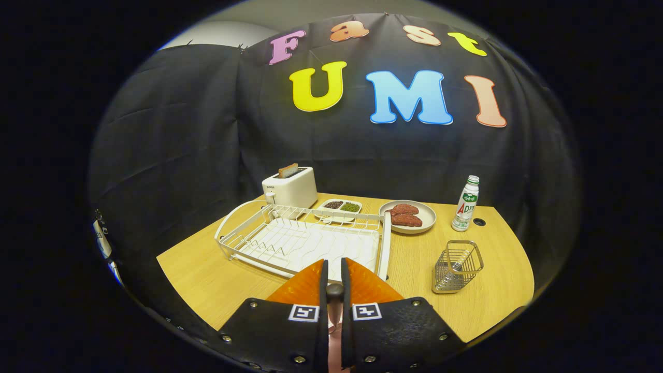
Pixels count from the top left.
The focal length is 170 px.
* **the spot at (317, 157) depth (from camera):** 80.5 cm
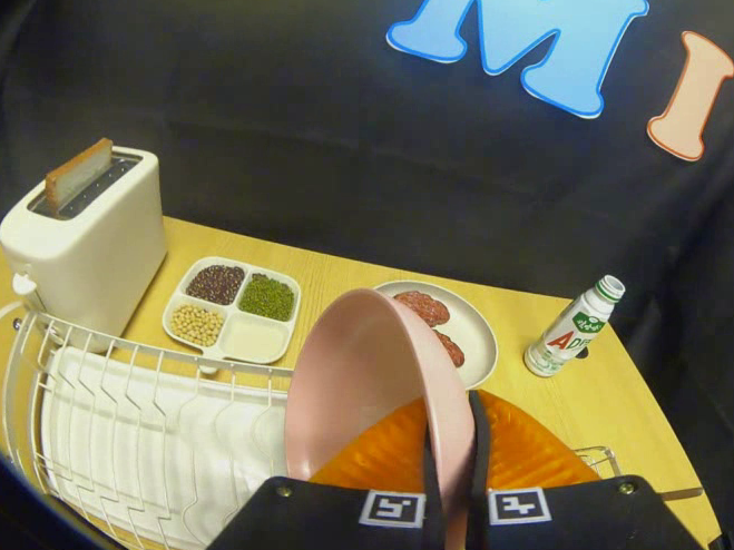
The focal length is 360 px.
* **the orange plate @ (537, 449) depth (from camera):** 8.7 cm
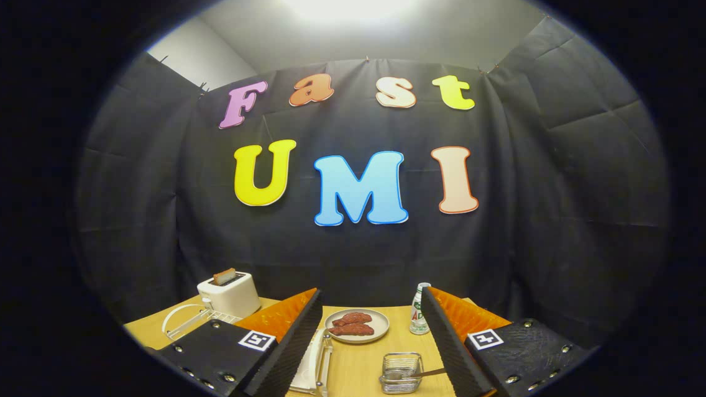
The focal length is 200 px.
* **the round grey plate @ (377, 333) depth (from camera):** 46.9 cm
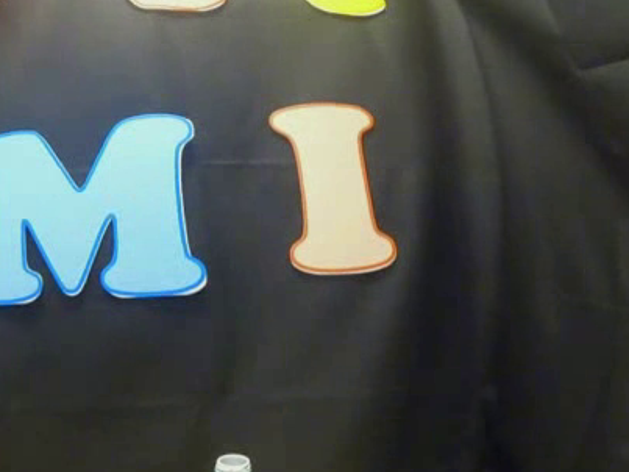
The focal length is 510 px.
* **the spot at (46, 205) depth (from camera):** 66.7 cm
